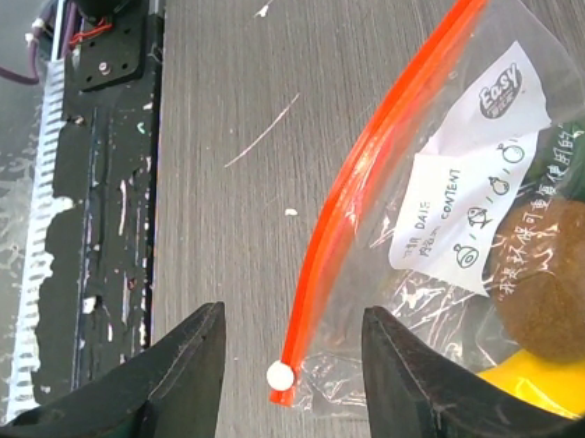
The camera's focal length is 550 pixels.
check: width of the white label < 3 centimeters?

No.

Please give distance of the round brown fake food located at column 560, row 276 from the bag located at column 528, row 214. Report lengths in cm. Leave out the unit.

3.0

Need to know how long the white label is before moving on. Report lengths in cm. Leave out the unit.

11.9

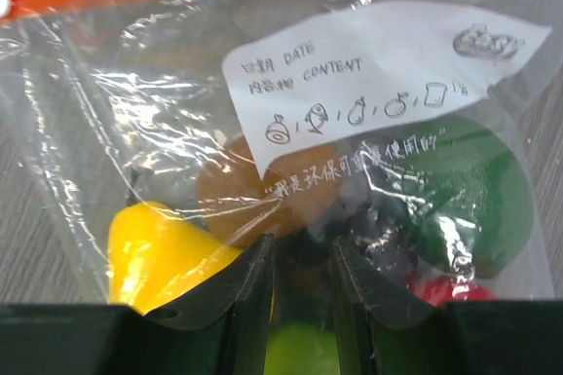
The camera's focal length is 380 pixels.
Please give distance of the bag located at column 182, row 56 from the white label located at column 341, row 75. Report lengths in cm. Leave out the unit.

8.6

